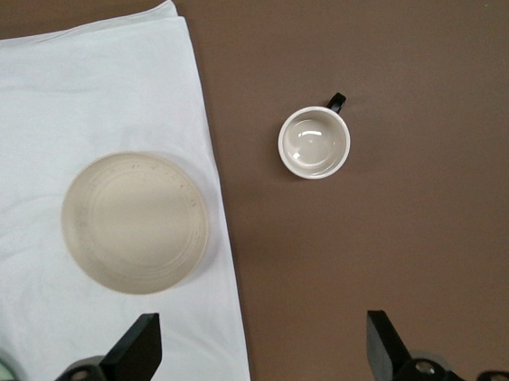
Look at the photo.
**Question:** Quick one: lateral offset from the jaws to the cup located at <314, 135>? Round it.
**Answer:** 6 centimetres to the right

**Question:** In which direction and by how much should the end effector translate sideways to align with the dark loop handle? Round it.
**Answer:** 9 centimetres to the right

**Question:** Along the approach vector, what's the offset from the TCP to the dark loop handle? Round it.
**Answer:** roughly 36 centimetres

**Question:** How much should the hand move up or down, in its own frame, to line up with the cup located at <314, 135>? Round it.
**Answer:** 10 centimetres up

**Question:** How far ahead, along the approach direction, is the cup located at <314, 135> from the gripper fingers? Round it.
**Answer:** roughly 40 centimetres

